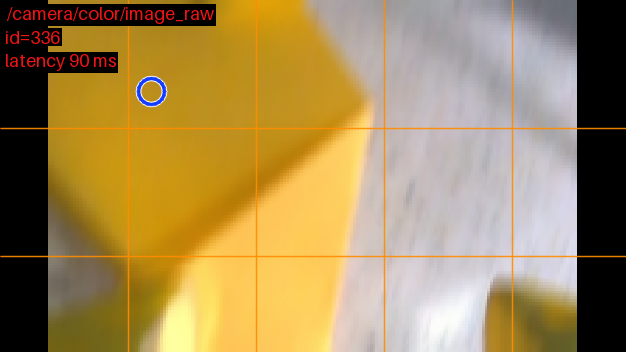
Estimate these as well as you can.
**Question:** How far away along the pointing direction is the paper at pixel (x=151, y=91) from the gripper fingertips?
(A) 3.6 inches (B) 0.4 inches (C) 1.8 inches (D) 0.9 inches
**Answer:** (A) 3.6 inches

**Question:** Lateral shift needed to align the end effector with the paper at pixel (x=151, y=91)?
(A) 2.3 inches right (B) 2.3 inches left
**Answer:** (B) 2.3 inches left

